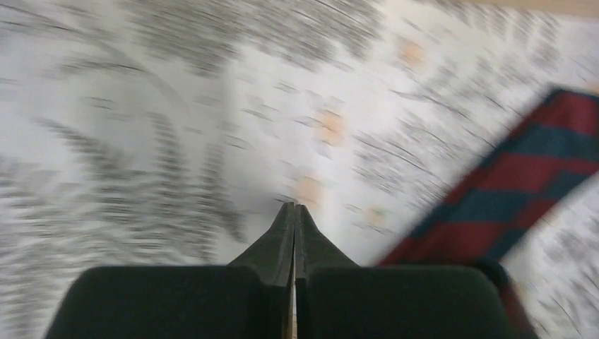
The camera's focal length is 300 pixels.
Input: how far behind pixel (116, 191), depth-wise, is pixel (458, 254) in cm?
Output: ~4.1 cm
Input: Can you tell me whether pixel (557, 316) or pixel (369, 207) is closer to the camera?
Output: pixel (369, 207)
Input: How far is pixel (188, 219) from where the picture was taken in cm?
Output: ~14.1 cm
Input: How far is pixel (224, 39) from where the picture was taken in cm?
Output: ~13.9 cm
Input: the depth at pixel (402, 34) in cm?
Output: ~16.3 cm
Input: Could you work out the distance between pixel (369, 207) and pixel (188, 219) in cm?
Output: ~9.3 cm
